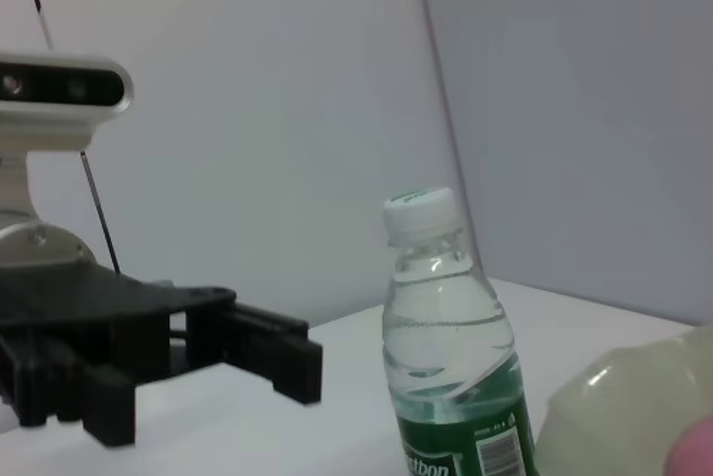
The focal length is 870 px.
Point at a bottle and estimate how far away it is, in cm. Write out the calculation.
Pixel: (463, 401)
Opposite edges: (392, 400), (520, 376)
Apparent span = √((520 − 392)² + (400 − 376)²) = 130 px
Physical span ≈ 5.7 cm
Distance from the camera = focal length × physical span / apparent span = 870 × 5.7 / 130 = 38.1 cm
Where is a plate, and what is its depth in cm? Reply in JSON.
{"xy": [626, 443], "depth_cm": 43.6}
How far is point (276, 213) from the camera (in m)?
0.838
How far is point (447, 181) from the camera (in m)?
0.880
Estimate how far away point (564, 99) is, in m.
0.690
